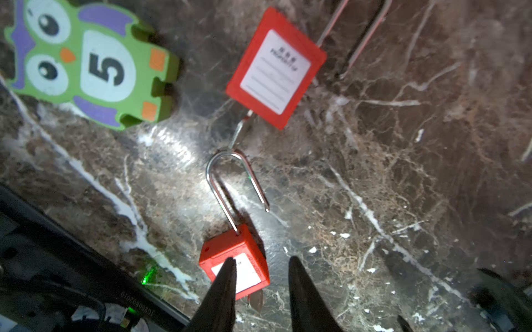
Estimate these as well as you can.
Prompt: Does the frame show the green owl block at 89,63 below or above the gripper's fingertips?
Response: In the frame, the green owl block at 89,63 is above the gripper's fingertips.

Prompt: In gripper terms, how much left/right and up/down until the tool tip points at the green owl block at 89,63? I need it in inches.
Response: Approximately 3.2 inches left and 3.4 inches up.

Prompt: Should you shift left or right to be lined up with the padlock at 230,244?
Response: Hmm, left.

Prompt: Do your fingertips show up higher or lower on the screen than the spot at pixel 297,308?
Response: In the frame, the fingertips appear higher than the spot at pixel 297,308.

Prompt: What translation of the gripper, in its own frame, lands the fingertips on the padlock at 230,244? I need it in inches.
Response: Move 0.8 inches left, 0.9 inches down and 1.3 inches forward.

